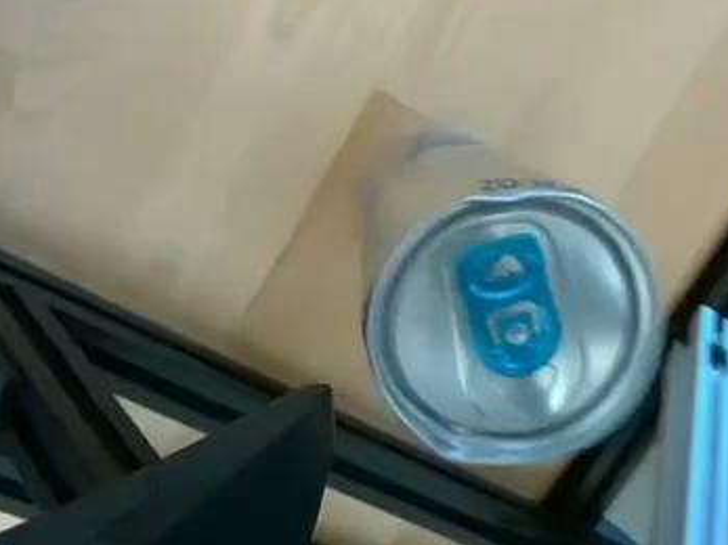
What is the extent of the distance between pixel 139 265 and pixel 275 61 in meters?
0.084

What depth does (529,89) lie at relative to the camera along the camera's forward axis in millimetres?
237

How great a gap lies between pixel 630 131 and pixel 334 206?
0.369 feet

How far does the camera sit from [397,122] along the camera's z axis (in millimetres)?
239

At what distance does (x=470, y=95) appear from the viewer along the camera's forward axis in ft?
0.778

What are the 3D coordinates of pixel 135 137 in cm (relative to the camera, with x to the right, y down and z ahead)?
(-7.3, -4.4, 24.0)

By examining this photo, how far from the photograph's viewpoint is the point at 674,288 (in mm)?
260

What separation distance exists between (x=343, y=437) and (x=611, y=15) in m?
0.182

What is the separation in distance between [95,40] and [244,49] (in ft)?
0.146

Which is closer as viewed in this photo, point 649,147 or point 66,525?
point 66,525

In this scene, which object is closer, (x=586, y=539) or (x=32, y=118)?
(x=32, y=118)

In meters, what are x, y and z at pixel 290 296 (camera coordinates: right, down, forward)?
(-0.025, 0.009, 0.257)

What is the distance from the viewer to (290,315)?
10.17 inches

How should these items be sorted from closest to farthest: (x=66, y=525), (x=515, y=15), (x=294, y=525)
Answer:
(x=66, y=525) → (x=294, y=525) → (x=515, y=15)

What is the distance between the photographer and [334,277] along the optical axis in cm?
25.5

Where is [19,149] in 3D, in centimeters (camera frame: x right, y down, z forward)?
(-10.8, -3.9, 24.1)

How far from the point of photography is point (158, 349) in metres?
0.246

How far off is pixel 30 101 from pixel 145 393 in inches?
3.92

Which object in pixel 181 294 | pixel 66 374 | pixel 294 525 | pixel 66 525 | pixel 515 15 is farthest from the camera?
pixel 181 294

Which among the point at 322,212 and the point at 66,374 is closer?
the point at 66,374

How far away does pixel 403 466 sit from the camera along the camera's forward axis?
263 mm

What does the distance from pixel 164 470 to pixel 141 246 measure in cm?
18.2

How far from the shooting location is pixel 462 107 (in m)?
0.238
